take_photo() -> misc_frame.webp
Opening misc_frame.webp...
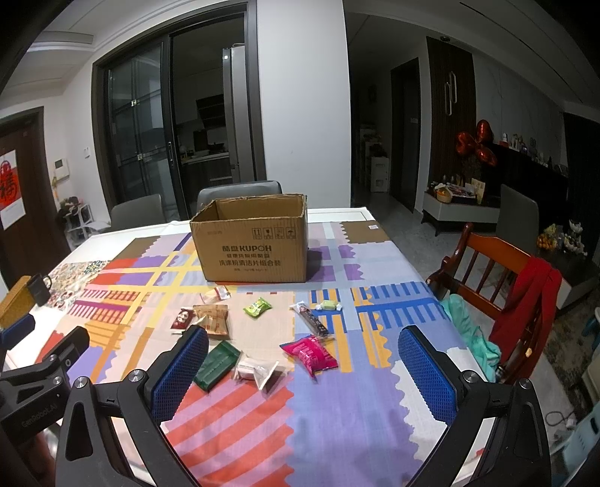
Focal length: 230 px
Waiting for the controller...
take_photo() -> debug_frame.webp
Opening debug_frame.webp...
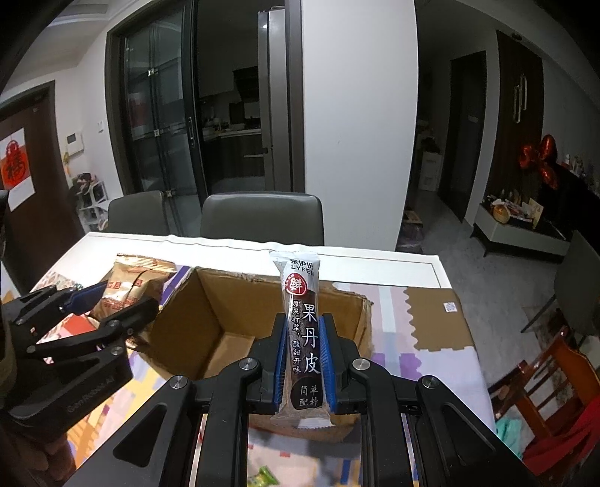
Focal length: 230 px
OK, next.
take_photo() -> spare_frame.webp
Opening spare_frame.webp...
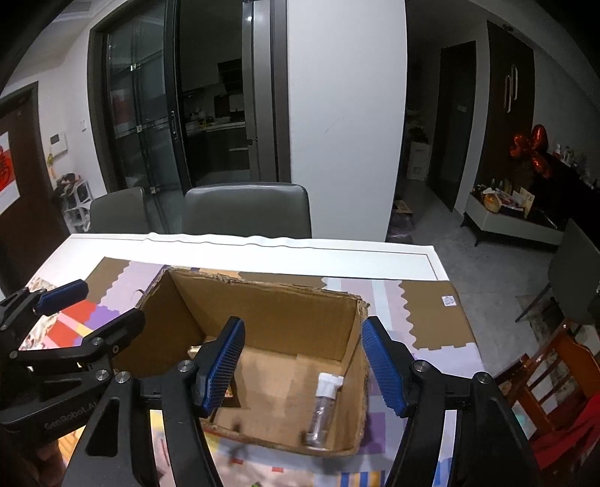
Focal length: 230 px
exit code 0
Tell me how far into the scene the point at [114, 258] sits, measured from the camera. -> 52.1 cm.
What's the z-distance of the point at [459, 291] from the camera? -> 135.5 cm.
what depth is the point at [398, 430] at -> 22.2 cm.
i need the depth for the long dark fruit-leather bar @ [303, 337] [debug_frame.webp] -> 10.2 cm.
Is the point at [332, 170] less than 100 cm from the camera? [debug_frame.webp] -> No.
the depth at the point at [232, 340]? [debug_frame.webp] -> 36.3 cm.
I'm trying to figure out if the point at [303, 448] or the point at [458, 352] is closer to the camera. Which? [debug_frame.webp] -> The point at [303, 448].
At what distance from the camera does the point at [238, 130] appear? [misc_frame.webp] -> 151.2 cm.
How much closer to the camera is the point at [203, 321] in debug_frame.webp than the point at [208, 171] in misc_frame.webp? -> 297.3 cm.
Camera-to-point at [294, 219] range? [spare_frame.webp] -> 57.9 cm.
